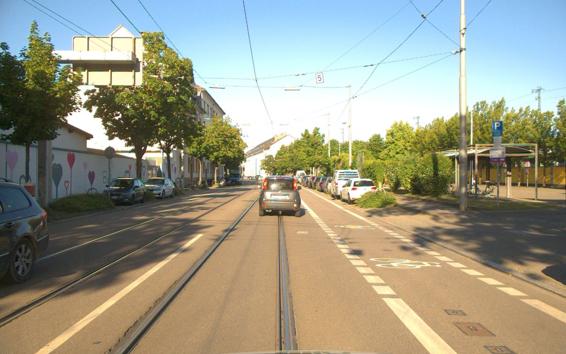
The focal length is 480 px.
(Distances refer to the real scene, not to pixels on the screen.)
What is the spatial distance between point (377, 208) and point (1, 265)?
19.4 meters

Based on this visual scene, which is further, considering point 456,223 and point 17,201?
point 456,223

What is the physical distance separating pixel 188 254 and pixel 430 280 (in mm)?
4632

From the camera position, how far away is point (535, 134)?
4722 centimetres

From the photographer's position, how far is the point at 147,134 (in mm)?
31635

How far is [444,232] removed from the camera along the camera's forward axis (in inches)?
528

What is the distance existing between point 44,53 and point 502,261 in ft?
54.4

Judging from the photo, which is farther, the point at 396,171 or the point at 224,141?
the point at 224,141

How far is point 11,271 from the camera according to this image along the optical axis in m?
6.57

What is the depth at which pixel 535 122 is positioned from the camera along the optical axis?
48688mm

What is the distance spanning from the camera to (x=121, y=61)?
19993mm

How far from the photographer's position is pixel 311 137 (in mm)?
66125

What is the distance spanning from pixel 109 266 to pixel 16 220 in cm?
218

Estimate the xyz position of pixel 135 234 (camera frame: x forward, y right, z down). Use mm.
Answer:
(12678, -4055, 1529)

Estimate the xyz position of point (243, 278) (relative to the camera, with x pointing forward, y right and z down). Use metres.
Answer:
(7.12, -0.66, 1.49)

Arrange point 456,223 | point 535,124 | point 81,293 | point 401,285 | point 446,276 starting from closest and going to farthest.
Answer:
point 81,293 → point 401,285 → point 446,276 → point 456,223 → point 535,124

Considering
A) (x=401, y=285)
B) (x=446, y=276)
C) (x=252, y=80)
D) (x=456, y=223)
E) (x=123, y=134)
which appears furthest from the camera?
(x=123, y=134)

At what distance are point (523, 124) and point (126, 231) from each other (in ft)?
168

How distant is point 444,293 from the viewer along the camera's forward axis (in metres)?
6.47

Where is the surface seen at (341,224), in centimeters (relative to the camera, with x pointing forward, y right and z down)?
(1566, 176, 158)

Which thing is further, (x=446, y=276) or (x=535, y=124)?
(x=535, y=124)

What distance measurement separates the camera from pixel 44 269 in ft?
24.2

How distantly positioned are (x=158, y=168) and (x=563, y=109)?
127 feet
